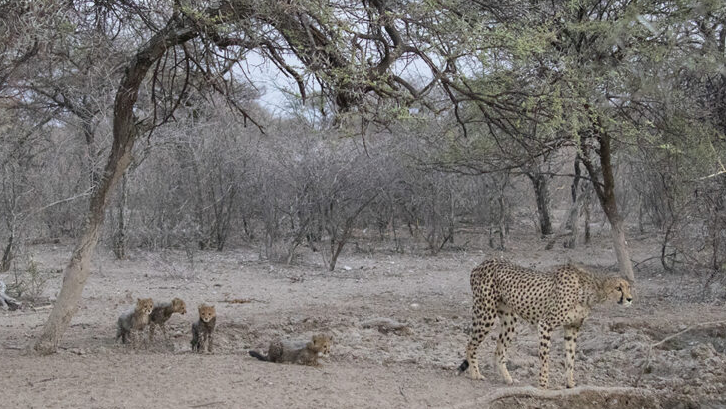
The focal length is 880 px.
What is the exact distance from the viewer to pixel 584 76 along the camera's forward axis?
10839 mm

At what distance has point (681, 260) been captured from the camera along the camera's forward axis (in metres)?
16.0

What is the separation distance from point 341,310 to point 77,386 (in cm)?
551

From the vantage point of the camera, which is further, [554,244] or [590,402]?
[554,244]

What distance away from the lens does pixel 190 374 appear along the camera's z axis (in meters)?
7.67

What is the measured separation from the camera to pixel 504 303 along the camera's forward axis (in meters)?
8.55

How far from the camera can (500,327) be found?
28.4 ft

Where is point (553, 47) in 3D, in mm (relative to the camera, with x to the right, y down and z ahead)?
(2447, -2016, 11551)

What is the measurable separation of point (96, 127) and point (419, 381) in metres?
10.9

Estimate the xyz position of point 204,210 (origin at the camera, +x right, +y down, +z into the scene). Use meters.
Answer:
(-3.62, 0.14, 19.86)

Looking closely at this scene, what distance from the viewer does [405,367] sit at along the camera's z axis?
347 inches

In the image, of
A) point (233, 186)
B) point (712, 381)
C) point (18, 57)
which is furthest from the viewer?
point (233, 186)

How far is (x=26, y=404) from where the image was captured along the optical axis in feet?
20.9

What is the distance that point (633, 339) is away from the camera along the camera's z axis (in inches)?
409

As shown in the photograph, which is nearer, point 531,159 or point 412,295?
point 531,159

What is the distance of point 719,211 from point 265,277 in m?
7.55

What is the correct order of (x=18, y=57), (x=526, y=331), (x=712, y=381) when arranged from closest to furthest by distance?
(x=18, y=57) < (x=712, y=381) < (x=526, y=331)

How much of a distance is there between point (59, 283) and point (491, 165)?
284 inches

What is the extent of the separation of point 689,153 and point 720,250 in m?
2.25

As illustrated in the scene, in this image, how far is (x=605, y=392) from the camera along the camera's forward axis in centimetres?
814

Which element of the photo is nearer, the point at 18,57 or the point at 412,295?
the point at 18,57

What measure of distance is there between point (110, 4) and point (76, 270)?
100 inches

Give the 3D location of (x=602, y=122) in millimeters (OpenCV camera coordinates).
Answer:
(2839, -969, 10670)
